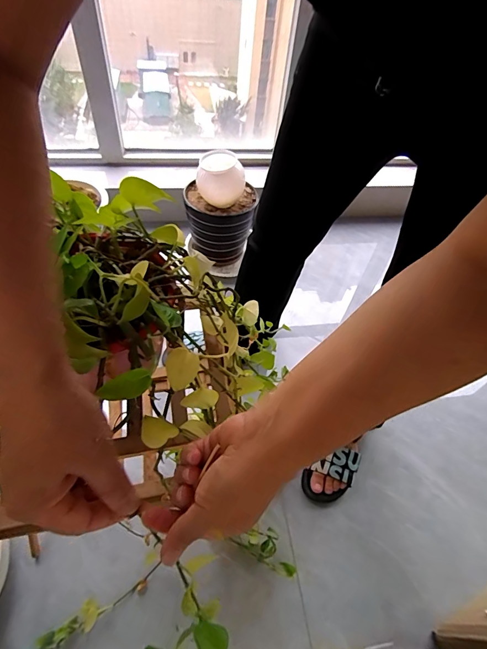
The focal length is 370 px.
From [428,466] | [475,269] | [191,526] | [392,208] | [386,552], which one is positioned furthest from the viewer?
[392,208]

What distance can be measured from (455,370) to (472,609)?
78.4cm

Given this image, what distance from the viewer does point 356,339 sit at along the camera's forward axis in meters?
0.270

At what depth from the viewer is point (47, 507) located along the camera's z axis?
0.209 meters

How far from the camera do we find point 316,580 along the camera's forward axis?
0.729 meters

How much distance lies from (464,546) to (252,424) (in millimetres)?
804

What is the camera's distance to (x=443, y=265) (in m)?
0.256

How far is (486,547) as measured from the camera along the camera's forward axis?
79.9cm

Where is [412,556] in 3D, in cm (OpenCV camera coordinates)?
(35.6, 48.9, 78.1)

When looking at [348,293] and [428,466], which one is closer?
[428,466]

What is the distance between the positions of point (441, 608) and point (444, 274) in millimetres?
809

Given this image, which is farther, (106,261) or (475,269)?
(106,261)

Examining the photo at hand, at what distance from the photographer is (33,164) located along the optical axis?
0.775 feet

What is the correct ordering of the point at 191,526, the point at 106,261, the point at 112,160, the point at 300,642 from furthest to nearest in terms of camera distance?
the point at 112,160
the point at 300,642
the point at 106,261
the point at 191,526

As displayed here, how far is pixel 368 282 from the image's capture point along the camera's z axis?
1377 millimetres

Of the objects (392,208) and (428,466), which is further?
(392,208)

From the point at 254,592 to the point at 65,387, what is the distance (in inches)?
27.32

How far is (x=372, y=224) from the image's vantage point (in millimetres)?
1444

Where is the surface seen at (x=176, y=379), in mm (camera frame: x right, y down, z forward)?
(-60, 49, 329)

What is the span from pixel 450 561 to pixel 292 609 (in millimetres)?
354

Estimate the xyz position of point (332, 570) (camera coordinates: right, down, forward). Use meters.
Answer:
(0.179, 0.495, 0.744)

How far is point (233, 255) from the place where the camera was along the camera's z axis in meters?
1.236

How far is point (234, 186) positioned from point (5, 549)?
94.9cm
